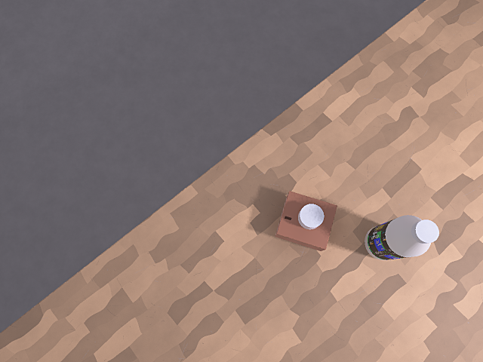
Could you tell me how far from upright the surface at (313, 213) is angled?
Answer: 90 degrees.
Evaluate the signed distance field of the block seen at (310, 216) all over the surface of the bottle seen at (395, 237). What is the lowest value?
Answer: 67 millimeters.
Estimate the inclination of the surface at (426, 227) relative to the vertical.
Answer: 90 degrees.
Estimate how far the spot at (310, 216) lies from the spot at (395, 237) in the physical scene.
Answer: 128 millimeters.
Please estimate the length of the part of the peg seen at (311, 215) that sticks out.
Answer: 24 millimeters.
